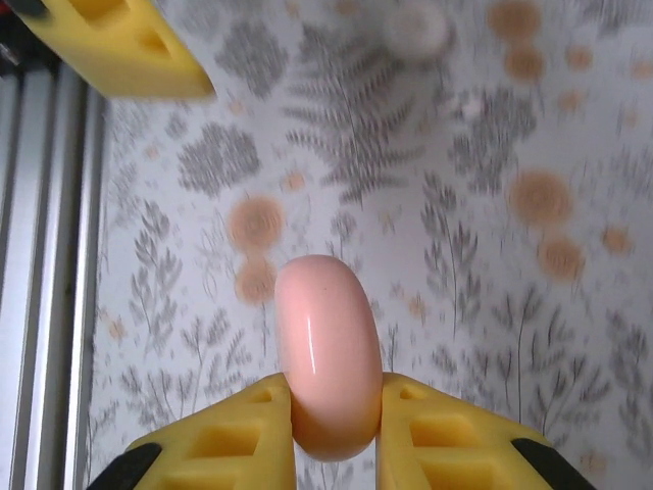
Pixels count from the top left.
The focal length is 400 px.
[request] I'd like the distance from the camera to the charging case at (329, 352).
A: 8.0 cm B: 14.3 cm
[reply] A
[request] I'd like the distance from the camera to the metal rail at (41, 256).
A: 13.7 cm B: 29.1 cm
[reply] B
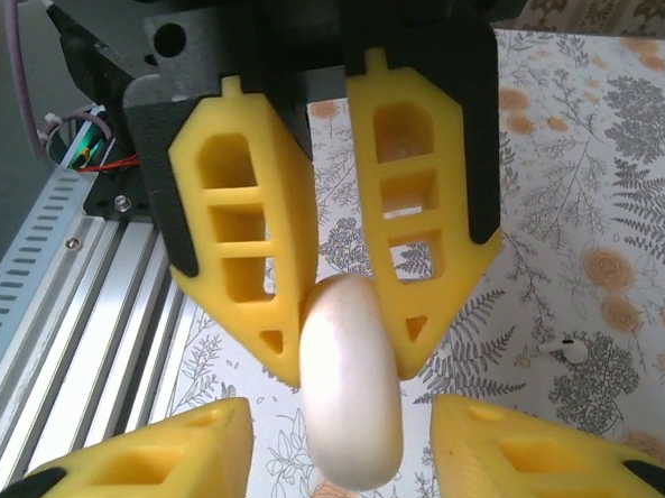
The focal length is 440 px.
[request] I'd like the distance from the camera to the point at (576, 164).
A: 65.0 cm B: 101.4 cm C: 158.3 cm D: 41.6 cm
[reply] D
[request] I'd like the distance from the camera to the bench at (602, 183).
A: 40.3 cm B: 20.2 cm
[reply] A
